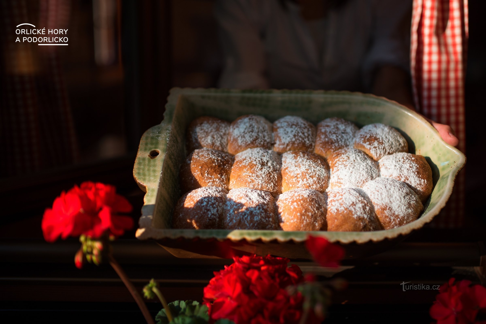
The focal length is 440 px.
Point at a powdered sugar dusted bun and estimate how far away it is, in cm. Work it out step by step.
Position in the image: (393, 202)
Opposite edges: (368, 182), (415, 219)
Span in pixels = √((415 − 368)² + (219 − 182)²) = 60 px
Actual span ≈ 7.7 cm
Depth = focal length × actual span ÷ span in pixels = 440 × 7.7 ÷ 60 = 56.5 cm
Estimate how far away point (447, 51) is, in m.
0.84
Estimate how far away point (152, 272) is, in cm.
55.5
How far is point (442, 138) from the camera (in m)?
0.62
